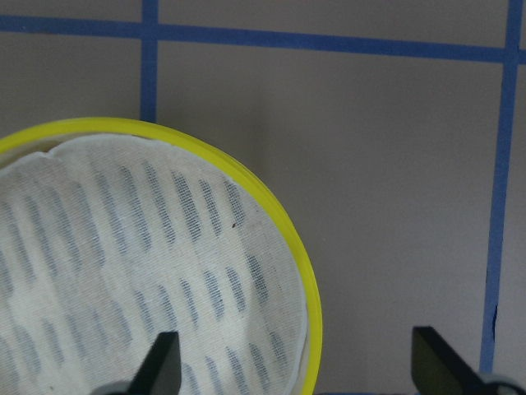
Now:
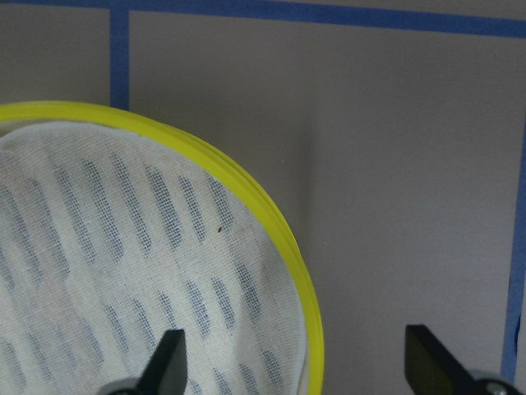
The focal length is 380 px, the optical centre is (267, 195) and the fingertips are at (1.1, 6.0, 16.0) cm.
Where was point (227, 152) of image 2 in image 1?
[239, 159]
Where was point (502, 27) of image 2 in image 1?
[477, 53]
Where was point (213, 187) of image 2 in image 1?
[228, 189]
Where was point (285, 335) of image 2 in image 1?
[289, 317]
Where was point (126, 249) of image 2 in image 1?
[154, 242]
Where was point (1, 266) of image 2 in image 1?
[46, 256]
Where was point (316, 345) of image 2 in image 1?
[315, 324]
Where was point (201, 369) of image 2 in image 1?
[216, 347]
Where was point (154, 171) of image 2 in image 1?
[179, 175]
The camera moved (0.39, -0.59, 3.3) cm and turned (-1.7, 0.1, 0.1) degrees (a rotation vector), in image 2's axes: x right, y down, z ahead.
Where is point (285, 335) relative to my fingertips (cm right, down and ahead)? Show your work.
Same point in image 1: (289, 317)
Lens distortion: small
Without the rotation = (289, 317) rotated by (1.7, -0.1, -0.1) degrees = (288, 305)
Parallax in y = 305 - 335 = -30 px
Pixels from centre = 305 - 195 = 110 px
Depth = (focal length * move down - pixels from centre * move ahead) / parallax = (380 * (-0.59) - 110 * 3.3) / (-30) = (-224.2 - 363) / (-30) = -587.2 / (-30) = 19.6 cm
Right of the camera = (x - centre x) * depth / focal length = (285 - 267) * 19.6 / 380 = 0.9 cm
Down from the camera = (y - centre y) * depth / focal length = (335 - 195) * 19.6 / 380 = 7.2 cm
From the fingertips = (right, down, depth) - fingertips = (0.9, 7.2, 19.6) - (1.1, 6.0, 16.0) = (-0.2, 1.2, 3.6) cm
Between the fingers? no
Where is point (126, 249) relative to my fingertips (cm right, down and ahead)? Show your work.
Same point in image 1: (154, 242)
Lens distortion: small
Without the rotation = (154, 242) rotated by (1.7, -0.1, -0.1) degrees = (154, 231)
Parallax in x = 154 - 126 = 28 px
Pixels from centre = 154 - 267 = -113 px
Depth = (focal length * move right - pixels from centre * move ahead) / parallax = (380 * 0.39 - (-113) * 3.3) / 28 = (148.2 - (-372.9)) / 28 = 521.1 / 28 = 18.6 cm
Right of the camera = (x - centre x) * depth / focal length = (126 - 267) * 18.6 / 380 = -6.9 cm
Down from the camera = (y - centre y) * depth / focal length = (249 - 195) * 18.6 / 380 = 2.6 cm
From the fingertips = (right, down, depth) - fingertips = (-6.9, 2.6, 18.6) - (1.1, 6.0, 16.0) = (-8.0, -3.4, 2.6) cm
Between the fingers? no
